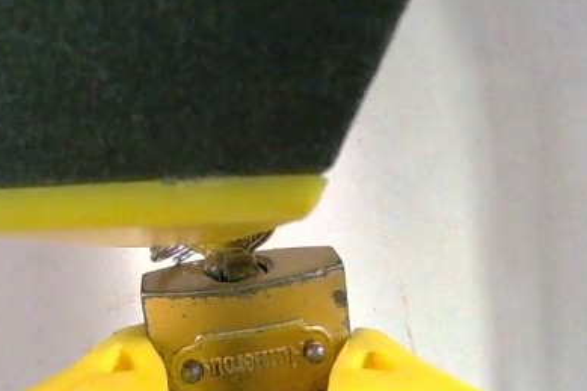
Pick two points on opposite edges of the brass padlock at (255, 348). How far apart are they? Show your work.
Actual size ~ 2.6 cm
Opposite edges: (164, 362), (348, 335)
Size in pixels = sqrt((348 - 164)**2 + (362 - 335)**2) = 186 px
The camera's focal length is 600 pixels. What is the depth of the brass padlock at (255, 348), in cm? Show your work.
Depth = focal length * actual size / size in pixels = 600 * 2.6 / 186 = 8.4 cm
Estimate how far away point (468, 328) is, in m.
0.159
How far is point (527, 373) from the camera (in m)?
0.154
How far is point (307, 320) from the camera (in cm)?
8.3
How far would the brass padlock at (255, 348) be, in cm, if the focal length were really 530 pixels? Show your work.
Depth = focal length * actual size / size in pixels = 530 * 2.6 / 186 = 7.4 cm
